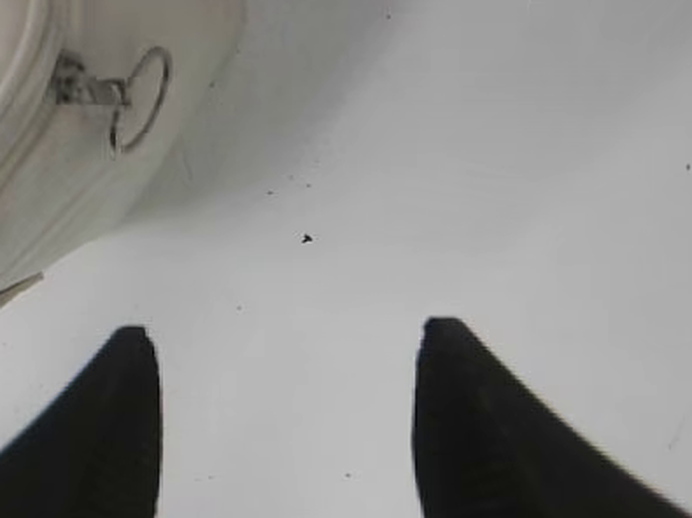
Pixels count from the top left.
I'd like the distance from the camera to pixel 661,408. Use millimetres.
Around 299 mm
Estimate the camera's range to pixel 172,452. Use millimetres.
Around 331 mm
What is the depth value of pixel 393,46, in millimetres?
Around 284 mm
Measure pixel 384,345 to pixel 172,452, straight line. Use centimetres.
Around 9.4 cm
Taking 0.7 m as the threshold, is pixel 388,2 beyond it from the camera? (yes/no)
No
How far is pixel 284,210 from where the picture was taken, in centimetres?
Around 30.2 cm
